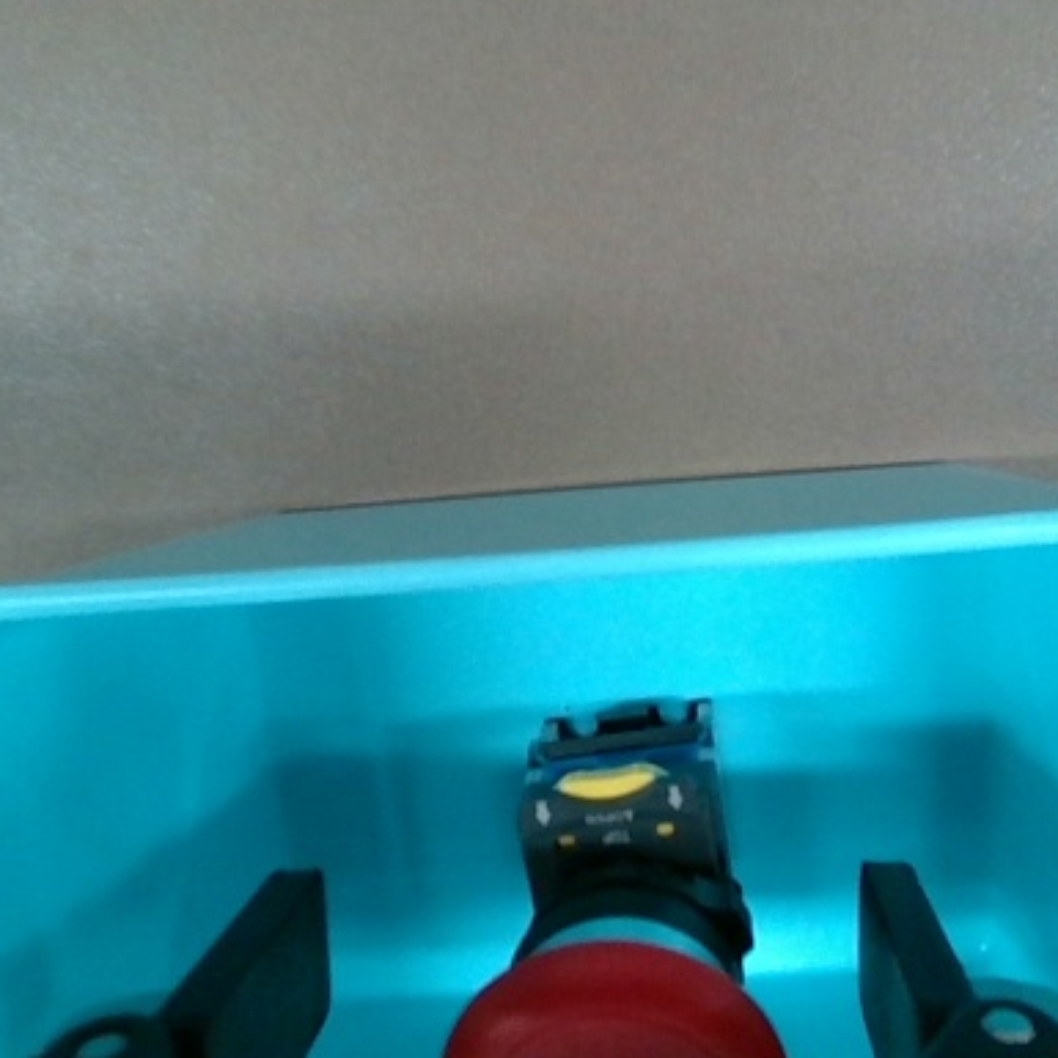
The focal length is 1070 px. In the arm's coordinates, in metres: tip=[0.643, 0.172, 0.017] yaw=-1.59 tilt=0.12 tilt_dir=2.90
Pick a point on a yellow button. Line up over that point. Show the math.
Yellow button: at (589, 784)
Spot straight below the gripper: (608, 820)
Gap right in the image ≈ 0.002 m
Gap up in the image ≈ 0.026 m
Image right, in the arm's axes = (cos(yaw), sin(yaw)) = (cos(-1.59), sin(-1.59)) = (-0.019, -1.000)
Image up, in the arm's axes = (-sin(yaw), cos(yaw)) = (1.000, -0.019)
Move = gap right × image right + gap up × image up = 0.002 × (-0.019, -1.000) + 0.026 × (1.000, -0.019) = (0.026, -0.002) m
New position = tip + move = (0.643, 0.172) + (0.026, -0.002) = (0.669, 0.170) m
Length of the move = √(0.026² + (-0.002)²) = 0.026 m
Lined up before moving (within 0.02 m)? 0.026 ≥ 0.02, so no
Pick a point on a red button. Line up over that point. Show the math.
Red button: at (608, 1045)
Spot straight below the gripper: (608, 820)
Gap right in the image ≈ 0.007 m
Gap up in the image ≈ 0.017 m, ignoring height (the point only appears below the landing spot because of the viewpoint)
Image right, in the arm's axes = (cos(yaw), sin(yaw)) = (cos(-1.59), sin(-1.59)) = (-0.019, -1.000)
Image up, in the arm's axes = (-sin(yaw), cos(yaw)) = (1.000, -0.019)
Move = gap right × image right + gap up × image up = 0.007 × (-0.019, -1.000) + 0.017 × (1.000, -0.019) = (0.017, -0.007) m
New position = tip + move = (0.643, 0.172) + (0.017, -0.007) = (0.660, 0.165) m
Length of the move = √(0.017² + (-0.007)²) = 0.018 m
Lined up before moving (within 0.02 m)? 0.018 < 0.02, so yes
